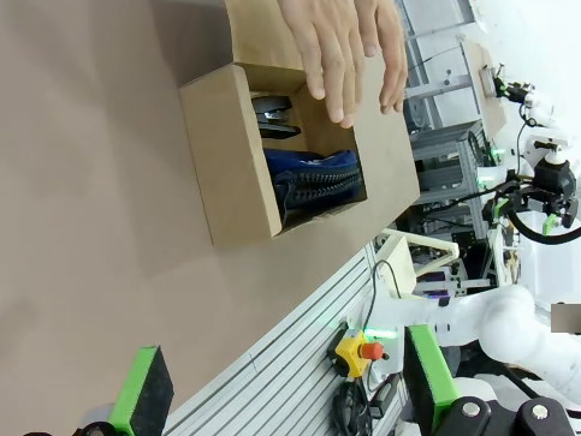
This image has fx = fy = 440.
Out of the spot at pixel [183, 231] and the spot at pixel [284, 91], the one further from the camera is the spot at pixel [284, 91].
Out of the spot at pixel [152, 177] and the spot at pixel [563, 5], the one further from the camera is the spot at pixel [563, 5].
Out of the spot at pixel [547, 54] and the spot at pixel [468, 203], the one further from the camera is the spot at pixel [547, 54].
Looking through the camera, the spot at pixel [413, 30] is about three hundred forty-two centimetres away.
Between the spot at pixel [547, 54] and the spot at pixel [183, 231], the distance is three hundred eighty-eight centimetres.
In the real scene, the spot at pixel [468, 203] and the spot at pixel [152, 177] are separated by two hundred thirty-eight centimetres, point to point.
